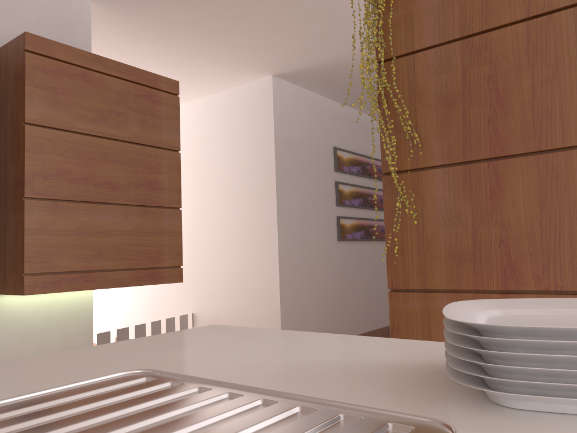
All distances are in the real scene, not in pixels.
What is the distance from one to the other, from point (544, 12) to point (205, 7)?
2.21 meters

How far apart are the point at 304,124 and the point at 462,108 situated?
10.4 ft

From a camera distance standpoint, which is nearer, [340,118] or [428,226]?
[428,226]

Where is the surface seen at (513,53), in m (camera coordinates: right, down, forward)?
(0.67, -0.49, 1.50)

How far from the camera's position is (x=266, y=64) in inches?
161

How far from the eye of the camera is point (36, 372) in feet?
2.01

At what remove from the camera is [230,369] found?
1.93ft

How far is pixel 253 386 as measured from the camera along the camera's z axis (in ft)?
1.66

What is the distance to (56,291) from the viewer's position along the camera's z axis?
2310mm

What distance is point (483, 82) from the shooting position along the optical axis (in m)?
1.55

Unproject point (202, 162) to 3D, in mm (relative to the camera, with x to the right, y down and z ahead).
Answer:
(-831, -520, 4832)

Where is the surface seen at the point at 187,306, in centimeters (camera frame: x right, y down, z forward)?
(-98, 88, 488)

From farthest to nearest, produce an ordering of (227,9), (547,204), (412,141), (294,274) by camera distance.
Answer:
(294,274), (227,9), (412,141), (547,204)

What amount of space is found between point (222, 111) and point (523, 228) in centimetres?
363

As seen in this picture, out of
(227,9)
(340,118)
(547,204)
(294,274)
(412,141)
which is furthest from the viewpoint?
(340,118)

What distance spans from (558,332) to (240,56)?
3810 mm

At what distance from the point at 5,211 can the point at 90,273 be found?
0.48 meters

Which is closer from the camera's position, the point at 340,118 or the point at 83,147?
the point at 83,147

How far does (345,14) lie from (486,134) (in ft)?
6.79

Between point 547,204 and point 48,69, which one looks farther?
point 48,69

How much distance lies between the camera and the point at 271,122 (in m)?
4.32

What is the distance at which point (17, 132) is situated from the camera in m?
2.30

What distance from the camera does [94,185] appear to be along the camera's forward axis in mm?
2505
